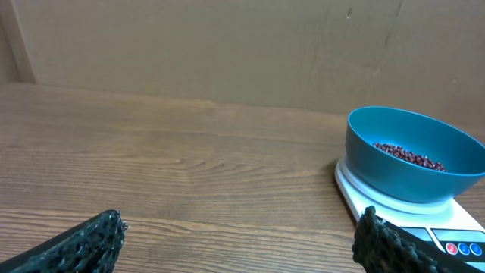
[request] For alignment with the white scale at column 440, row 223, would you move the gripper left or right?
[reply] Right
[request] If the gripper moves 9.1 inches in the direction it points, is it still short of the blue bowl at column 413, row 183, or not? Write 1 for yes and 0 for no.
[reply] 0
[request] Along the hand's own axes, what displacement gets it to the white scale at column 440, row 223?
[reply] Right 9.6 inches, down 6.1 inches, forward 6.0 inches
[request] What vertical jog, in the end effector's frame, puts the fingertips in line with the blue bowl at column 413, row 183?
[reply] Down 3.7 inches
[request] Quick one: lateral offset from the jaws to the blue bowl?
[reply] Right 7.5 inches
